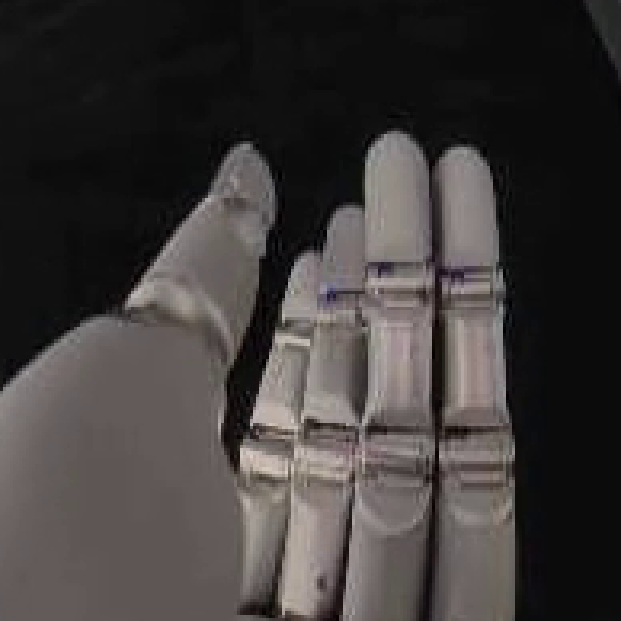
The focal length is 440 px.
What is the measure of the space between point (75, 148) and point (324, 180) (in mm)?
517

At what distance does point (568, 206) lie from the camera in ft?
2.058

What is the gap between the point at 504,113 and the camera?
69.3 cm

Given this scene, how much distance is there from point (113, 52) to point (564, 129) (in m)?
0.907

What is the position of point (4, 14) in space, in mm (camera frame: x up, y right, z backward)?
(776, -883, -1010)

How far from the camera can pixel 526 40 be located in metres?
0.728

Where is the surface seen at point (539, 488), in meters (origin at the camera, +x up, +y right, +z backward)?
(-0.164, 0.290, -0.495)

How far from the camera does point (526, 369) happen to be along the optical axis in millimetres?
544

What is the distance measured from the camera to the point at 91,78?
0.849 meters

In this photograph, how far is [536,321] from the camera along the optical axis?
1.874 feet

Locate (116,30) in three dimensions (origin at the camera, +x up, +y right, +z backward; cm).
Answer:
(54.5, -42.3, -88.5)

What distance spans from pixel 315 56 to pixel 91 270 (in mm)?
516

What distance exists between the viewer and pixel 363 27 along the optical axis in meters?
0.781

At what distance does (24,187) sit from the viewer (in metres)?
0.776

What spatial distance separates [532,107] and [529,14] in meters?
0.168

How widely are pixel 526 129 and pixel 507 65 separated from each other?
0.114 m

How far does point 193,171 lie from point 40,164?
1.223ft

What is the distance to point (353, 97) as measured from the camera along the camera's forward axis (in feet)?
2.414
